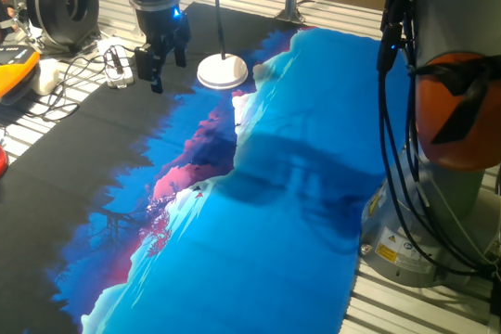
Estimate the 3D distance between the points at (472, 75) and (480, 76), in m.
0.007
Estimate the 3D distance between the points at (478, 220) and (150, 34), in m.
0.605
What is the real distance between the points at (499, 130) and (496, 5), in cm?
13.2
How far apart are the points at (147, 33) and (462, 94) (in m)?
0.491
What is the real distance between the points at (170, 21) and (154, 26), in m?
0.027
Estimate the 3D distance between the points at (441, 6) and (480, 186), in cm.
21.9
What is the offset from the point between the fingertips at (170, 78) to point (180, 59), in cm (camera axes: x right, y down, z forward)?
1.9, -4.0, 1.3
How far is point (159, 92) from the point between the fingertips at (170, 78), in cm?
4.9
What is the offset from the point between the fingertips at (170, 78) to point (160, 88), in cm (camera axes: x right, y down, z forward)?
-1.2, 2.7, -4.0
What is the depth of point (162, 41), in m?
0.750
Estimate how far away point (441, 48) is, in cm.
47.5
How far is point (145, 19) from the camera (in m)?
0.707
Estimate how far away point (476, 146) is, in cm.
48.4
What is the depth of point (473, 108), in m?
0.470
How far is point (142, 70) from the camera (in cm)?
75.5
